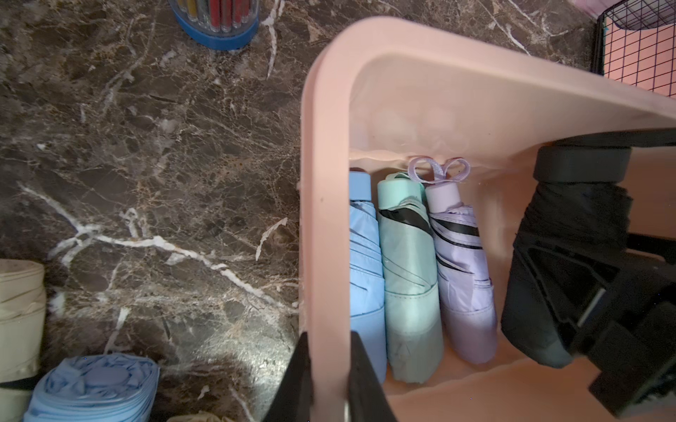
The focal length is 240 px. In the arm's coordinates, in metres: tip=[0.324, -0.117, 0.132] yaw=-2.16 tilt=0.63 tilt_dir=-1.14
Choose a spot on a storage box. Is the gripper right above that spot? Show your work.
Storage box: pixel (412, 90)
Spot straight below the gripper: (330, 343)
Offset right in the image ≈ 0.034 m
Offset up in the image ≈ 0.100 m
Image right, in the arm's axes = (cos(yaw), sin(yaw)) = (cos(-2.16), sin(-2.16)) = (-0.556, -0.831)
Image up, in the arm's axes = (-sin(yaw), cos(yaw)) = (0.831, -0.556)
Move = offset right × image right + offset up × image up = 0.034 × (-0.556, -0.831) + 0.100 × (0.831, -0.556) = (0.064, -0.084) m
Target = tip + move = (0.324, -0.117) + (0.064, -0.084) = (0.388, -0.201) m
Length of the move = √(0.064² + (-0.084)²) = 0.106 m
Lined up (within 0.02 m)? 0.106 ≥ 0.02, so no
